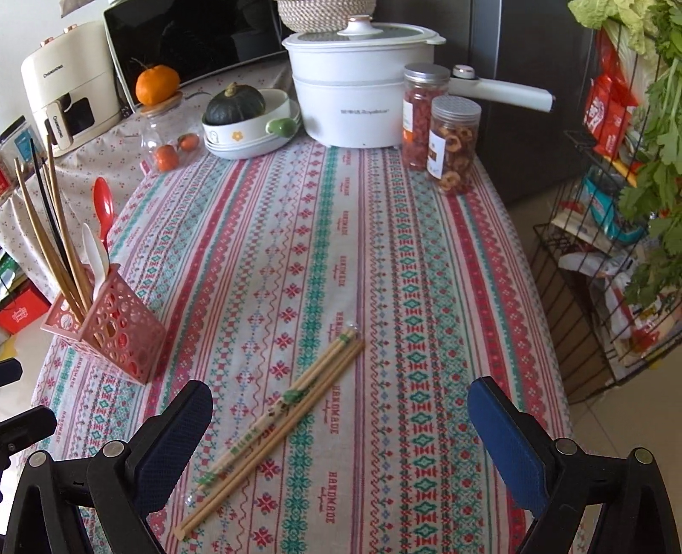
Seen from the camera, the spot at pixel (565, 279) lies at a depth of 41 centimetres.
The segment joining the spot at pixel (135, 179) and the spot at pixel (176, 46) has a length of 34 centimetres.
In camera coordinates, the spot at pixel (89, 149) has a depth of 50 centimetres.
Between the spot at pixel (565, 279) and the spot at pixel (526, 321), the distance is 25 centimetres.
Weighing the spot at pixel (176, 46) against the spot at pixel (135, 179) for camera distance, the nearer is the spot at pixel (176, 46).
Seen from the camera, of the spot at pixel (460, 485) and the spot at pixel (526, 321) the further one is the spot at pixel (526, 321).
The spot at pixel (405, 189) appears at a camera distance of 40 centimetres.
